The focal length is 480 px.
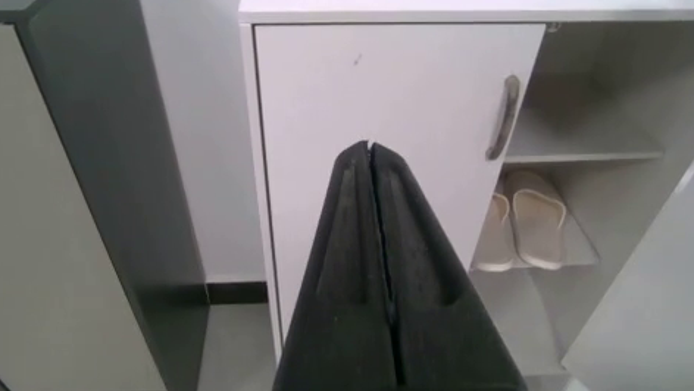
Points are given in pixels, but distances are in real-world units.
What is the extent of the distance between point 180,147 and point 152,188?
0.115 m

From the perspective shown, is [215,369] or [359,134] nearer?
[359,134]

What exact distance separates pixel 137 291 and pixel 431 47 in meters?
0.421

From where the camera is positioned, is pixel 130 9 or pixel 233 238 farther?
pixel 233 238

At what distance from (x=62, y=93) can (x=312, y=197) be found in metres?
0.228

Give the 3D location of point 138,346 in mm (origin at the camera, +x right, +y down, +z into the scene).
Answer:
(-262, 190, 600)

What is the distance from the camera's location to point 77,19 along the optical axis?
39.8cm

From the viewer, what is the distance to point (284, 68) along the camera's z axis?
360 millimetres

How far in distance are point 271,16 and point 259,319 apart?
69.1 cm

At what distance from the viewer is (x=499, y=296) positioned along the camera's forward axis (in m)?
0.817

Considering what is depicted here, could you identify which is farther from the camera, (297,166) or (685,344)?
(685,344)

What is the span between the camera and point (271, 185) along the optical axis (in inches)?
17.24

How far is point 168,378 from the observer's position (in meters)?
0.667

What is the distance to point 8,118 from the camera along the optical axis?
14.63 inches

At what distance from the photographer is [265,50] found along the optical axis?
350 millimetres

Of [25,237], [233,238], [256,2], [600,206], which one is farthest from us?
[233,238]

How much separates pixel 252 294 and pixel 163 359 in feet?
0.927

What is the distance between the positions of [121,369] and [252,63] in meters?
0.491

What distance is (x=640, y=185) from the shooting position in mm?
570

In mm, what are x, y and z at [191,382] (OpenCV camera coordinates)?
(-255, 307, 787)

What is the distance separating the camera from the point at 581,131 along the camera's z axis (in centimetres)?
55.9

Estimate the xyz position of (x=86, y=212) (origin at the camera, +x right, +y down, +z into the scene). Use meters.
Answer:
(-0.247, 0.016, 0.446)

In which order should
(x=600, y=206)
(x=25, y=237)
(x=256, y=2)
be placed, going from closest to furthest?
(x=256, y=2), (x=25, y=237), (x=600, y=206)
